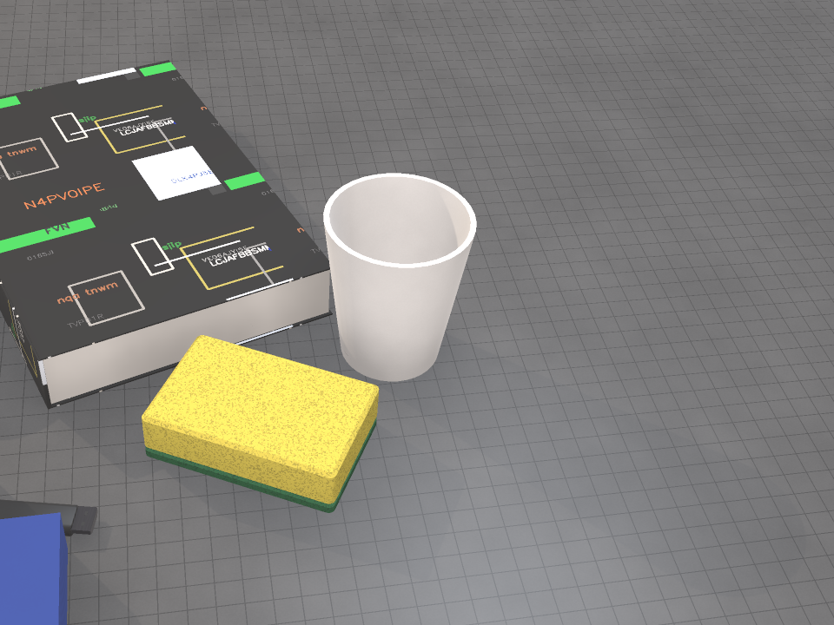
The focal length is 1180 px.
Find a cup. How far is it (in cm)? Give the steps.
Position in the image: (394, 296)
Endpoints: (393, 173), (420, 374)
Size in the image = sqrt((420 - 393)**2 + (374 - 173)**2) = 203 px
True size ~ 10.9 cm
Distance from the camera = focal length * true size / size in the image = 1180 * 10.9 / 203 = 63.4 cm
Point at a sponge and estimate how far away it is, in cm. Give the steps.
Position in the image: (261, 422)
Endpoints: (161, 389), (362, 452)
Size in the image = sqrt((362 - 161)**2 + (452 - 389)**2) = 211 px
True size ~ 10.5 cm
Distance from the camera = focal length * true size / size in the image = 1180 * 10.5 / 211 = 58.7 cm
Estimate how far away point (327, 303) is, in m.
0.672
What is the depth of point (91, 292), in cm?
62.2
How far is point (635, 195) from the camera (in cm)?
78.5
